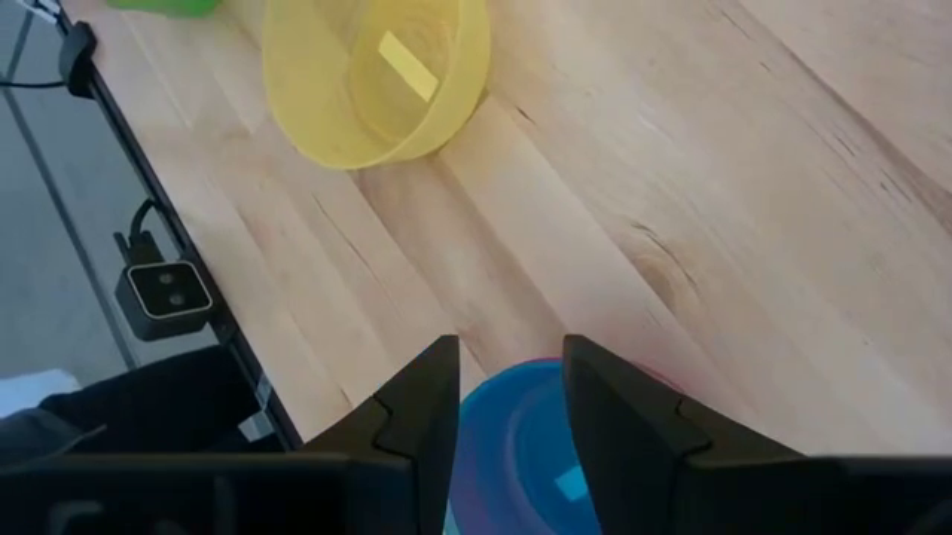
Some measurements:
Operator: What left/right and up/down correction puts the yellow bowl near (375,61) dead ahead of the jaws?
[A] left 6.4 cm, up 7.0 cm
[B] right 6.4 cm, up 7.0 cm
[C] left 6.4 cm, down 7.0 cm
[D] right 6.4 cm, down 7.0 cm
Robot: A
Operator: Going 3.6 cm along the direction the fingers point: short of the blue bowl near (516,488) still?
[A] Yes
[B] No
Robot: A
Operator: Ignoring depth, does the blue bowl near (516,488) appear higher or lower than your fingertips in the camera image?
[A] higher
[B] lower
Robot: B
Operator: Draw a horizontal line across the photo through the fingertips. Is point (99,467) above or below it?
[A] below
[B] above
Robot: A
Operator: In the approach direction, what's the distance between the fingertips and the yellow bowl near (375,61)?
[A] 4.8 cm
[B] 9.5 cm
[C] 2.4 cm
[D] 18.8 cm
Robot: D
